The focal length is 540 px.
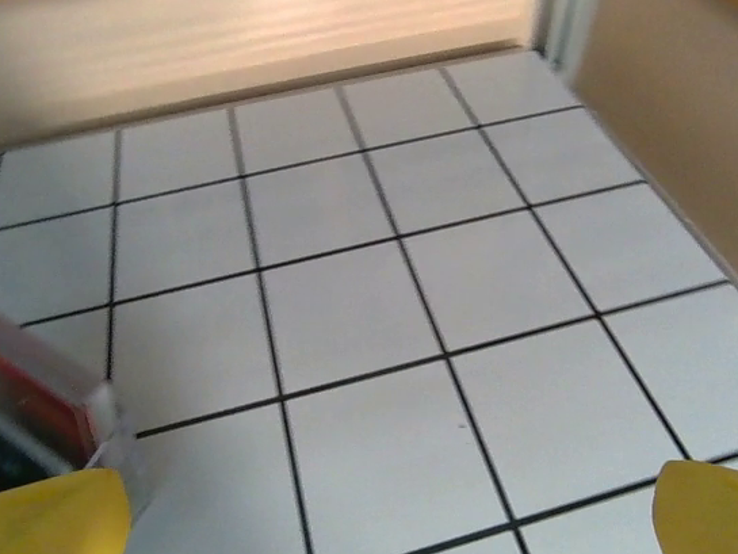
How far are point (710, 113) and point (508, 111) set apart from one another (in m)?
0.151

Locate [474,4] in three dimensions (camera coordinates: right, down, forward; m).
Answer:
(0.101, -0.259, 0.516)

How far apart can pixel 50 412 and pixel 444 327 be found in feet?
0.701

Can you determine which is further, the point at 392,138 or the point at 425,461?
the point at 392,138

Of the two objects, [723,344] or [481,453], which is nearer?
[481,453]

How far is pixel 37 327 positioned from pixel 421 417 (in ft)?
0.842

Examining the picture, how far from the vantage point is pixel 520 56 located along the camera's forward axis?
0.516 meters

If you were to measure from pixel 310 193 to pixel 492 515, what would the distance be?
0.262 metres

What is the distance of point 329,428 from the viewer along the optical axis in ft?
0.963

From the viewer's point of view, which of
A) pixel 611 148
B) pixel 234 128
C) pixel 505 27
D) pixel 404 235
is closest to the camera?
pixel 404 235

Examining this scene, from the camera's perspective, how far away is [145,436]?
29.7 centimetres

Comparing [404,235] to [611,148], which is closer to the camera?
[404,235]

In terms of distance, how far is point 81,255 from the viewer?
38.6 cm

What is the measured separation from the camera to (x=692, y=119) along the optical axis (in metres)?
0.410

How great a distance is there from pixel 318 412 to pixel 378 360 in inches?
1.85

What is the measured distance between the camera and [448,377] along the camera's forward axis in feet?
1.015

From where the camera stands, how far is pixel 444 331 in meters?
0.330

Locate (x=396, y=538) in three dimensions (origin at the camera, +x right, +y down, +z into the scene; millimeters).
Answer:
(13, 128, 256)

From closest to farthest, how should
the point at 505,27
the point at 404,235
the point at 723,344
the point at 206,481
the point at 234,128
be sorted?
1. the point at 206,481
2. the point at 723,344
3. the point at 404,235
4. the point at 234,128
5. the point at 505,27

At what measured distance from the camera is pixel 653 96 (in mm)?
445

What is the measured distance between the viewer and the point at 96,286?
36.7cm

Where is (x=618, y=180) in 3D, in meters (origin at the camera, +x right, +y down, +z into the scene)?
(0.189, -0.073, 0.405)

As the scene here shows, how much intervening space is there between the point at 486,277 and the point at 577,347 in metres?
0.073
